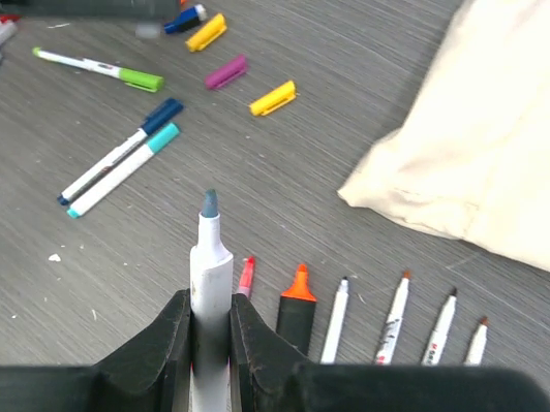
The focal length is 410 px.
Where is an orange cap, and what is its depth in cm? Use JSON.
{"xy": [299, 291], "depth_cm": 30.8}
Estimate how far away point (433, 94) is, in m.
0.27
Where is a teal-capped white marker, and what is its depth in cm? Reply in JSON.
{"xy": [171, 131], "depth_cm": 35.8}
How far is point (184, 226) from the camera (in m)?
0.35
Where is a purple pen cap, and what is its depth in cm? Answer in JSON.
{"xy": [235, 67], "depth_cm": 35.7}
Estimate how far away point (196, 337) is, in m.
0.13
